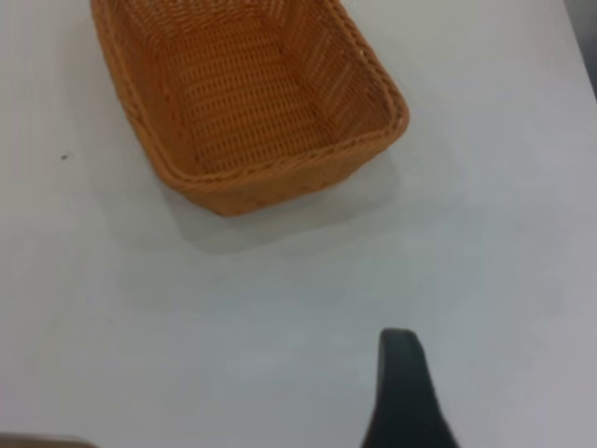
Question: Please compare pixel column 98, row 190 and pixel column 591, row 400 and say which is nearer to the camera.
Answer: pixel column 591, row 400

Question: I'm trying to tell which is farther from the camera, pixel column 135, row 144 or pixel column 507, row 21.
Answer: pixel column 507, row 21

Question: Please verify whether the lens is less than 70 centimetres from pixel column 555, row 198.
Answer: Yes

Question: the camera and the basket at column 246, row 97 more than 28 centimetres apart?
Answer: Yes

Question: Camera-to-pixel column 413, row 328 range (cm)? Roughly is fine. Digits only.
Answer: 44

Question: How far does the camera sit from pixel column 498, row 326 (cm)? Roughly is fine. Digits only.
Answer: 44

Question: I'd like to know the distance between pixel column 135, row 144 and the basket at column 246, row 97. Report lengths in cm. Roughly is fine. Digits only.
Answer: 11

